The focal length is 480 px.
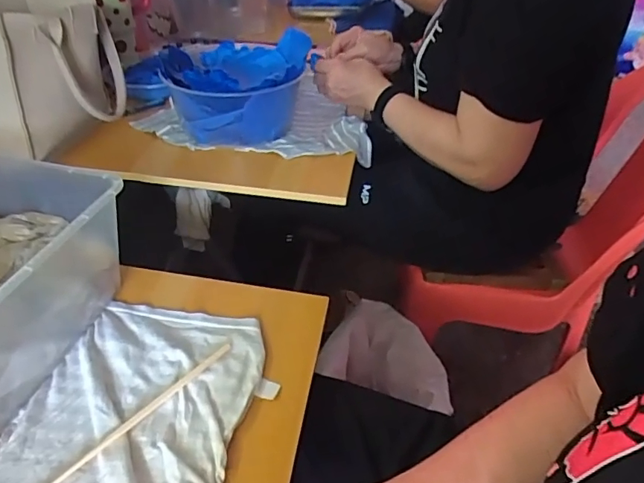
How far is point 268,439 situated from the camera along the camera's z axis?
17.01 inches

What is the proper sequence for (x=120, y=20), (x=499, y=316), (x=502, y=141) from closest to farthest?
1. (x=502, y=141)
2. (x=499, y=316)
3. (x=120, y=20)

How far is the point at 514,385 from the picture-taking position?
1110 mm

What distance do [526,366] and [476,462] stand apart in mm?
863

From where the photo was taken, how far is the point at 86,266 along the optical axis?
1.653ft

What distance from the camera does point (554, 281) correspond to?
33.12 inches

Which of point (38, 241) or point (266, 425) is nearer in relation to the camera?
point (266, 425)

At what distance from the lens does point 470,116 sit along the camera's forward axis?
627 millimetres

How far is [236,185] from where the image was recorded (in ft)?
2.19

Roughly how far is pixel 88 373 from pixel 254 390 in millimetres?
165

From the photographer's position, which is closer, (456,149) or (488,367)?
(456,149)

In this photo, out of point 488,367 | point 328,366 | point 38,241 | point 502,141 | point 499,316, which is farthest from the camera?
point 488,367

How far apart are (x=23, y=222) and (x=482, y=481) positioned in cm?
52.0

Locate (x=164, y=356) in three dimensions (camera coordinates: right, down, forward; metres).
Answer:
(-0.163, 0.119, 0.488)

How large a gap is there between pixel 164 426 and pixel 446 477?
0.24 m

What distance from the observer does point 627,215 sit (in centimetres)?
83.8

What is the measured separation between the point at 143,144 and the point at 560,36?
0.61m

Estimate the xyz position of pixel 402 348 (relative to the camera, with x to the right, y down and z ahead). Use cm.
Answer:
(14.1, 19.1, 89.4)

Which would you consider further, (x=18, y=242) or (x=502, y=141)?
(x=502, y=141)

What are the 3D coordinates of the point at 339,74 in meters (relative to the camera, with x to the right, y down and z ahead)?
(0.026, -0.271, 0.785)

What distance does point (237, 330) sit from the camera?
0.52 m

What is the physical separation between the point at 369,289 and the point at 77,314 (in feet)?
2.60

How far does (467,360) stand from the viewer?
116.1 cm
